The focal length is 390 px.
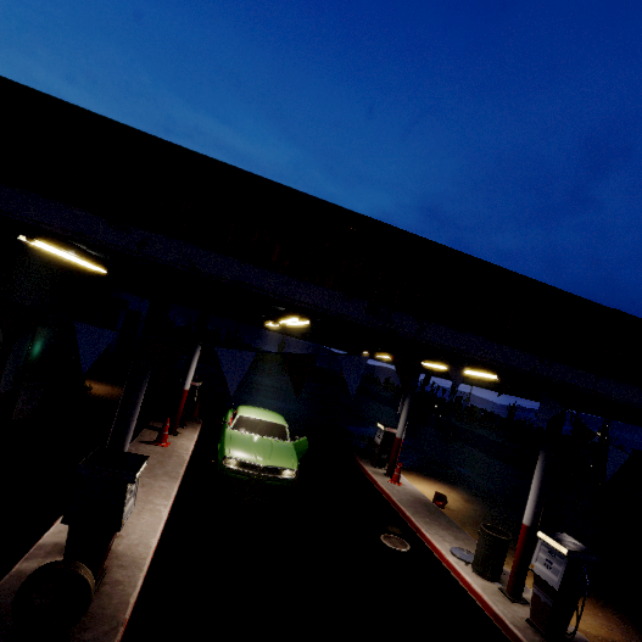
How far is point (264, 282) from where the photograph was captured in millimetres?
2895

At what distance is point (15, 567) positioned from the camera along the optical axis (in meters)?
4.81

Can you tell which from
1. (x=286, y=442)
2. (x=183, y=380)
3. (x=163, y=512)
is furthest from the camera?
(x=183, y=380)

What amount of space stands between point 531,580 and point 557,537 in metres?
3.06

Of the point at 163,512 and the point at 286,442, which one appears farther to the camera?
the point at 286,442

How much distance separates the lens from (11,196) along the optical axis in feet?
8.47

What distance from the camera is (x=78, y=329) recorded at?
116 inches

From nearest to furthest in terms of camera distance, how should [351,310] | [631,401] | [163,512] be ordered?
[351,310] < [631,401] < [163,512]

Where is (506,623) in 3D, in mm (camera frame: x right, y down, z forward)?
(3109, 5070, 6224)

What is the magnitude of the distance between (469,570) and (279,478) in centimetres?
454

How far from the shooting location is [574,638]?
619cm

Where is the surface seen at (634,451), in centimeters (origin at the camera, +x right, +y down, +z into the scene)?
(654, 272, 777)

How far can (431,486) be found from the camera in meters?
13.9

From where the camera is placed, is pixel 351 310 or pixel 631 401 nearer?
pixel 351 310

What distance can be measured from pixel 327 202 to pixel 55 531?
617cm

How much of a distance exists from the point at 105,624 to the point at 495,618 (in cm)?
611

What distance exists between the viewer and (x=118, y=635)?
4.17 m

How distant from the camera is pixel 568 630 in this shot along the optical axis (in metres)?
6.41

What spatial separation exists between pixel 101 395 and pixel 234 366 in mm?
14085

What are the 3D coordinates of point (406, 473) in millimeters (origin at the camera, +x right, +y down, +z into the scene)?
(3375, 6014, 15042)

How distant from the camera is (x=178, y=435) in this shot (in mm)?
11693

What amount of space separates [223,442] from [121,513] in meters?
5.12

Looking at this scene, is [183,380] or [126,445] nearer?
[126,445]
